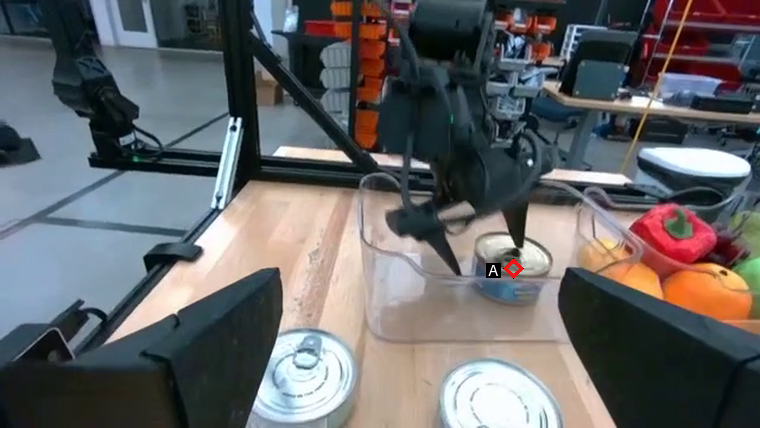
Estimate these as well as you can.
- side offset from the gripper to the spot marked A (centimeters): right by 13
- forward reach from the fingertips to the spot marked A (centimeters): 27
